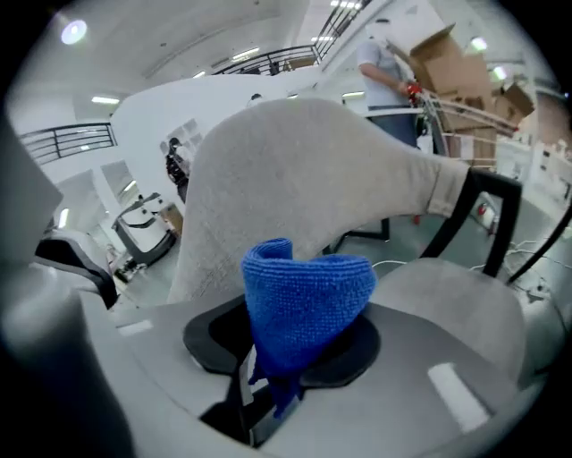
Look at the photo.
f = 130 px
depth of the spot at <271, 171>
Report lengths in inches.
7
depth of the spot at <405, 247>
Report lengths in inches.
27
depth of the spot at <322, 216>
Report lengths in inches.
9
